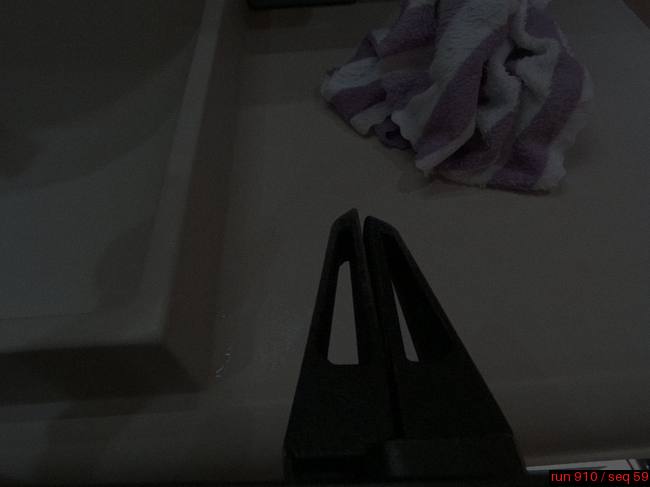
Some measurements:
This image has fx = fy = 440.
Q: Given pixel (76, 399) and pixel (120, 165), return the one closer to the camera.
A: pixel (76, 399)
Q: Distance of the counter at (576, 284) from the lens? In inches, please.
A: 8.9 inches
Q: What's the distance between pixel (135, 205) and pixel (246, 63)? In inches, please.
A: 6.0 inches
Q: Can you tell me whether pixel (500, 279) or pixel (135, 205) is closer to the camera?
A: pixel (500, 279)
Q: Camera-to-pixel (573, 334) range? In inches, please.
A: 8.3 inches
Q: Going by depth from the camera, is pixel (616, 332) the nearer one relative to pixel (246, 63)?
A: yes
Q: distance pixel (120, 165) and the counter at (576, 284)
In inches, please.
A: 13.3 inches
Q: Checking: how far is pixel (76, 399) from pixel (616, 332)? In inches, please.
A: 10.6 inches
